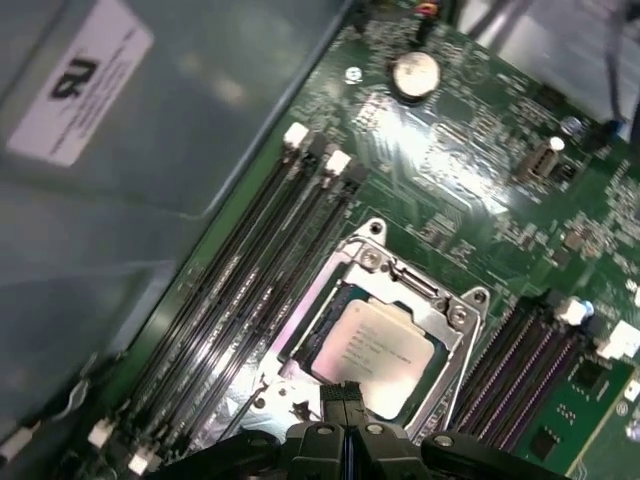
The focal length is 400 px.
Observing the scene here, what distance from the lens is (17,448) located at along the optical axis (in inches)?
5.35

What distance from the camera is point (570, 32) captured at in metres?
0.192

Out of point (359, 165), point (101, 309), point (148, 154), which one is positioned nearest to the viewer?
point (148, 154)

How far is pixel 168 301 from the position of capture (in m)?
0.178

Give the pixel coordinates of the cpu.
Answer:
(380, 345)

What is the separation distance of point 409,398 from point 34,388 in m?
0.142

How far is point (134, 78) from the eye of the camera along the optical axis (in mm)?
79

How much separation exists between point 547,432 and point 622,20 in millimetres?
195

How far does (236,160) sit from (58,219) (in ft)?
0.296

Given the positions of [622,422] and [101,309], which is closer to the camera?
[101,309]

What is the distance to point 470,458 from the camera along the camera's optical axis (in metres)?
0.096

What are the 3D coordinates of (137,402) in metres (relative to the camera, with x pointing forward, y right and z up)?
(0.176, -0.081, -0.071)

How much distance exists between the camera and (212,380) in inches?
6.98

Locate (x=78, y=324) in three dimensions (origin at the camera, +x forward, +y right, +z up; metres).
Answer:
(0.127, -0.077, -0.026)

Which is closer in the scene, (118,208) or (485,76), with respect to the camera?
(118,208)

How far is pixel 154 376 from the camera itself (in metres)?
0.177

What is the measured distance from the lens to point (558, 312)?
164mm

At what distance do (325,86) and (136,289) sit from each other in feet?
0.390
